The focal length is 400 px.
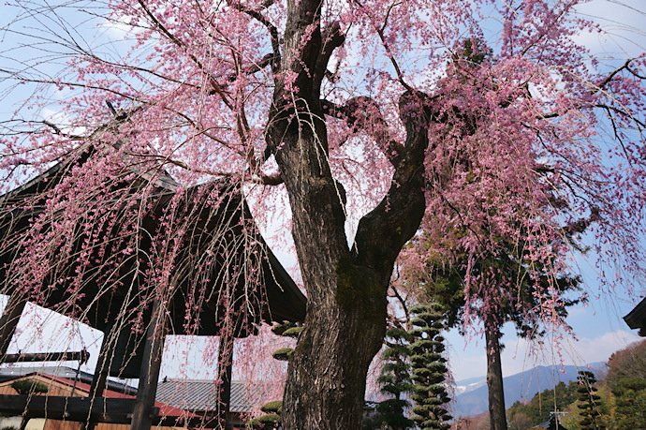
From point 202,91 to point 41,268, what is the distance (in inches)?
85.2

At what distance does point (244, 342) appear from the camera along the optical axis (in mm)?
5691

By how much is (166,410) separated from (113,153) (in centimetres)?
240

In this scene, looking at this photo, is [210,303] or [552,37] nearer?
[552,37]

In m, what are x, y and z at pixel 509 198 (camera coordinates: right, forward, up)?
(1.93, 4.16, 0.17)

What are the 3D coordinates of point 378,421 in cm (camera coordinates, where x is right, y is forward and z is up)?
(94, 674, -346)

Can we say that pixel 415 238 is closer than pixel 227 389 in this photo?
No

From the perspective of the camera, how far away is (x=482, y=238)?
178 inches

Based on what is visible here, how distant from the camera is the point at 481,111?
3793 mm

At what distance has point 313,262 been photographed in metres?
3.28

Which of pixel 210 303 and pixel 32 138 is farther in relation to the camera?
pixel 210 303

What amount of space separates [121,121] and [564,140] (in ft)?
12.9

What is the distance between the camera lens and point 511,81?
11.7ft

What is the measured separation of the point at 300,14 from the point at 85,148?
2.44m

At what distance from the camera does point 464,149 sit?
450 centimetres

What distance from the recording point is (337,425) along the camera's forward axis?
272cm

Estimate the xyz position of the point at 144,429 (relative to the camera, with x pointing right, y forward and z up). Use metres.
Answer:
(-1.77, 3.98, -2.13)

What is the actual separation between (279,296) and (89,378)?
30.7 feet

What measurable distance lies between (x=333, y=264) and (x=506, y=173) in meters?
1.86

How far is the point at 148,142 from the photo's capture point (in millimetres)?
4156

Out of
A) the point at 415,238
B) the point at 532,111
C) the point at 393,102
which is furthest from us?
the point at 415,238

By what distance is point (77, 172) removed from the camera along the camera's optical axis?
3.90m

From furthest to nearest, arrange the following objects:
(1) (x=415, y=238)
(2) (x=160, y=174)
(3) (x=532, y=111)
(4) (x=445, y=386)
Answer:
(1) (x=415, y=238) → (4) (x=445, y=386) → (2) (x=160, y=174) → (3) (x=532, y=111)
